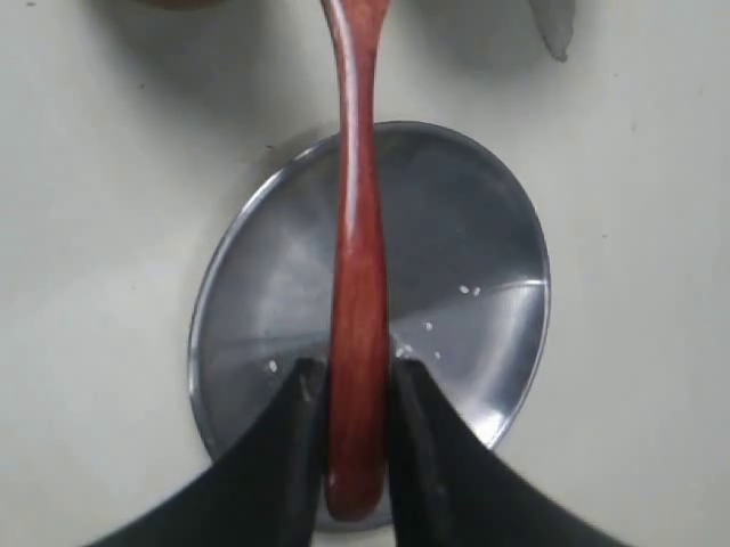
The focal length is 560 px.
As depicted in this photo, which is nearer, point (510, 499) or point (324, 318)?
point (510, 499)

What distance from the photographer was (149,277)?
227 millimetres

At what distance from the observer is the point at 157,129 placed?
22.1 cm

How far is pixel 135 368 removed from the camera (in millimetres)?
230

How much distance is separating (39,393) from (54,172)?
83 millimetres

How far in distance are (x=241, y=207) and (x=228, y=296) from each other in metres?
0.04

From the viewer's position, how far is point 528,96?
1.021ft

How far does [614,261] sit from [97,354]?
30.8cm

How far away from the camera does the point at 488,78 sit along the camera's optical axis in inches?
11.66

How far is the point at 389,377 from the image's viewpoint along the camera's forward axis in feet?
0.36

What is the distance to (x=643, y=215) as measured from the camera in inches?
14.84

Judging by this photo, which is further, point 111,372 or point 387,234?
point 387,234

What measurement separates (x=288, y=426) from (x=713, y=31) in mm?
424

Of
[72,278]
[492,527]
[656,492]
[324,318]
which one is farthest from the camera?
[656,492]

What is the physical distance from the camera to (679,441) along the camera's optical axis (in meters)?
0.44

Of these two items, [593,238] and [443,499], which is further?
[593,238]

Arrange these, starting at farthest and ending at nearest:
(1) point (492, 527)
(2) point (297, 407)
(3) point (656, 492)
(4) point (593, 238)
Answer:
(3) point (656, 492)
(4) point (593, 238)
(2) point (297, 407)
(1) point (492, 527)

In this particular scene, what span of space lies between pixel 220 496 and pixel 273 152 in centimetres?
19.2

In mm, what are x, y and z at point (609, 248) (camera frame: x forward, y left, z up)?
(365, -159, 1)

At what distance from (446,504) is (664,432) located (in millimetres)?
437

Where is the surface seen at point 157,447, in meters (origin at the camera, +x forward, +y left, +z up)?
(0.239, 0.087, -0.083)

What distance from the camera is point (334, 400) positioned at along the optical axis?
0.11m

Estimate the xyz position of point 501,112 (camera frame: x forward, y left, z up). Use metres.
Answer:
(0.304, -0.074, 0.075)
